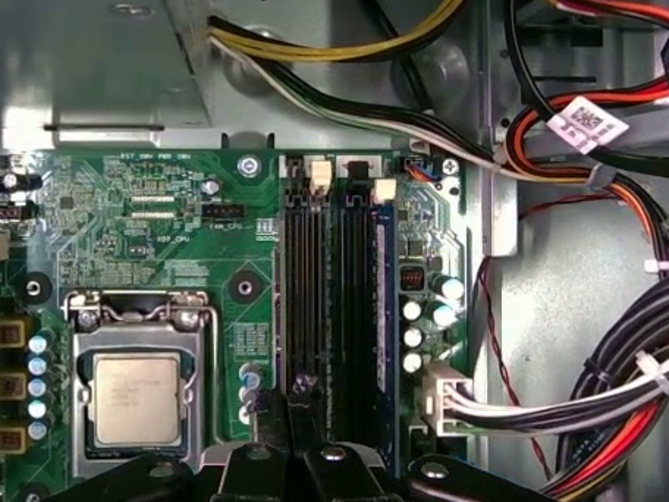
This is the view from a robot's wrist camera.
Prompt: What's the grasp width for the square silver processor at 135,386? Give it in mm.
Response: 31 mm.

Prompt: Find the distance between the square silver processor at 135,386 and the camera. Give it in mm.
Response: 201 mm.

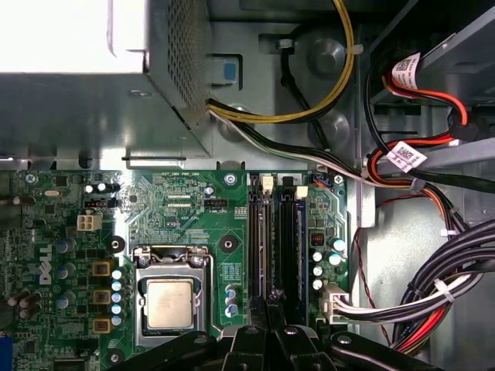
Prompt: Find the distance between the square silver processor at 168,309 and the camera. Give it in mm.
Response: 198 mm.

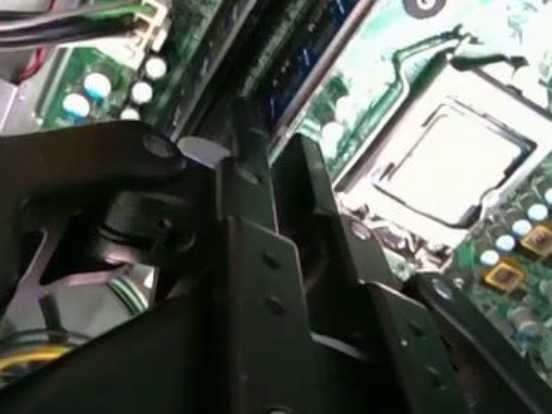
Prompt: Find the distance between the square silver processor at 467,139 and the camera. Give it in mm.
Response: 179 mm.

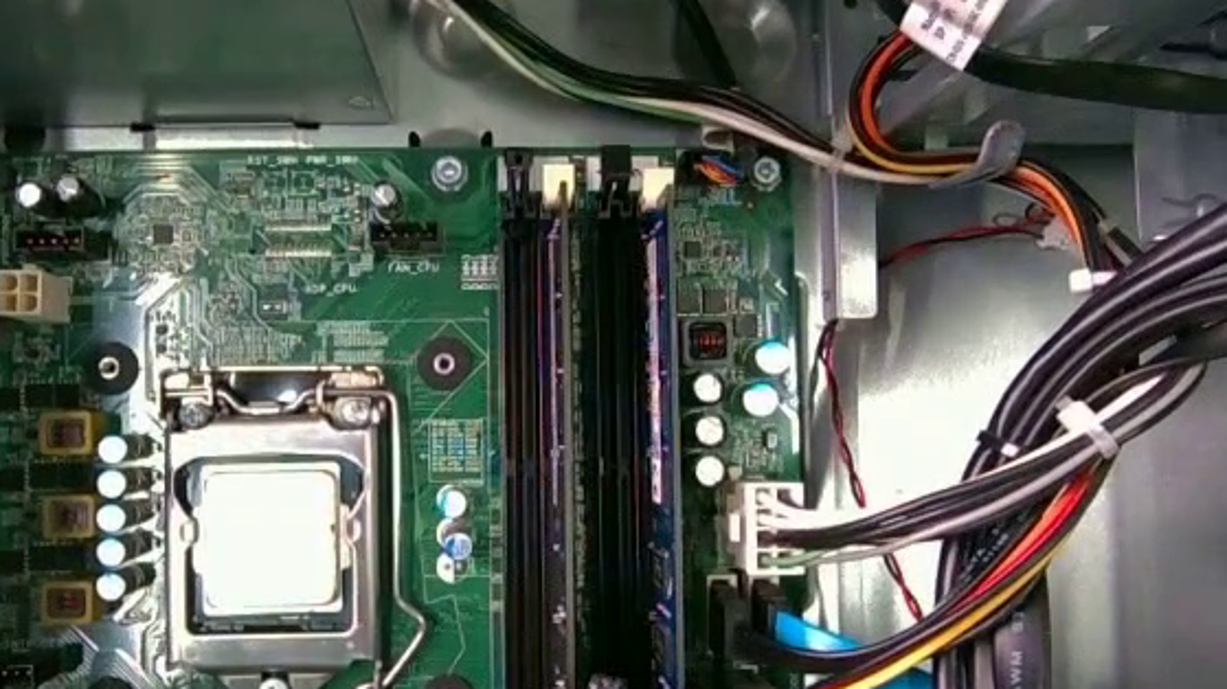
Prompt: Find the distance between the square silver processor at 268,516 and the camera. Give it in mm.
Response: 189 mm.

